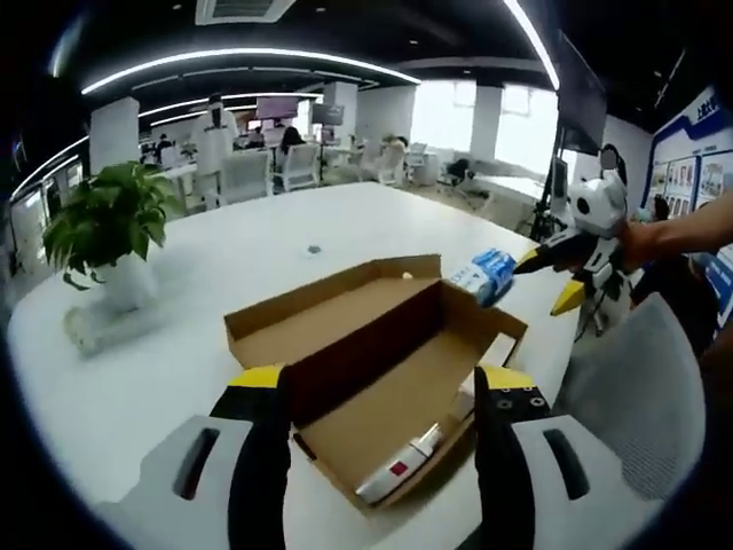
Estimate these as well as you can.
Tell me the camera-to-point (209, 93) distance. 374.8 cm
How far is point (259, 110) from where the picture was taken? 242.1 cm
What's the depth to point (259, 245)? 59.3 cm
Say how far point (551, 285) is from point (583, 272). 39.8 cm
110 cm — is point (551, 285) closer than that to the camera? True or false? true
